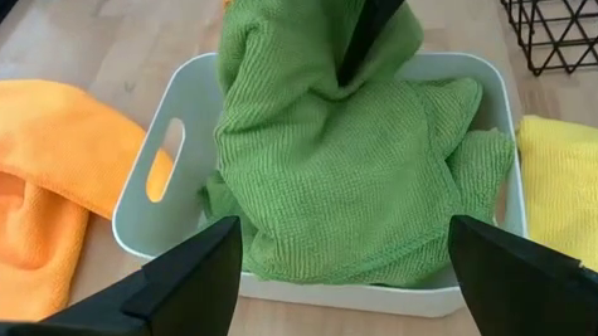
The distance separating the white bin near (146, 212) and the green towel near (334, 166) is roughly 118mm.
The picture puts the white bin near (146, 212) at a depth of 238mm.
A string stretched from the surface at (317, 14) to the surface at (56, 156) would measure 218mm.
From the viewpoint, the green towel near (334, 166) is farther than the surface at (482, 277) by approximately 105mm.
